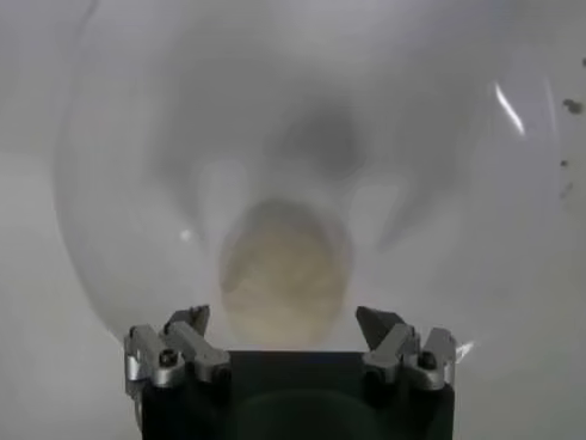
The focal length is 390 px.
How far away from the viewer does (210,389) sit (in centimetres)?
14.3

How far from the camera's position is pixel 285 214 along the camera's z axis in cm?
27.0

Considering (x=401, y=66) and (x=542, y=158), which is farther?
(x=542, y=158)

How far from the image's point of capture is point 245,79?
0.828 feet

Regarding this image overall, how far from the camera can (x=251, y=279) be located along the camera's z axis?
27.2cm

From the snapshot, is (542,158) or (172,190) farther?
(542,158)

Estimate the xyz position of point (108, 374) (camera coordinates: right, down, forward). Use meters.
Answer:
(-0.136, 0.113, 0.275)

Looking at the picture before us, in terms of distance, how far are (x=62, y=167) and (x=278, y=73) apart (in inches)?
6.05

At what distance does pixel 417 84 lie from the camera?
0.868 ft

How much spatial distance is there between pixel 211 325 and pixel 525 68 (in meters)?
0.285

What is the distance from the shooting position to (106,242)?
10.09 inches

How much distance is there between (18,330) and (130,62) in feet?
0.662

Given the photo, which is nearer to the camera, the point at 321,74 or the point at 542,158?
the point at 321,74

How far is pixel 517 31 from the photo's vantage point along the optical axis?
10.97 inches

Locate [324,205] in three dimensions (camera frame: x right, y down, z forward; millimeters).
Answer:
(21, -10, 273)

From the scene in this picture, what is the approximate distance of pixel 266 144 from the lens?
0.262 m

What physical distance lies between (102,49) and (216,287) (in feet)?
0.552

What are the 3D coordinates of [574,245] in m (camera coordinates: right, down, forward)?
(0.211, 0.019, 0.308)

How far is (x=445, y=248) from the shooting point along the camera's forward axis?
0.286 metres

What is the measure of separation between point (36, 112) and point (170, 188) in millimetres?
101

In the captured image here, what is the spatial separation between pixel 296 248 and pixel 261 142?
0.076 metres
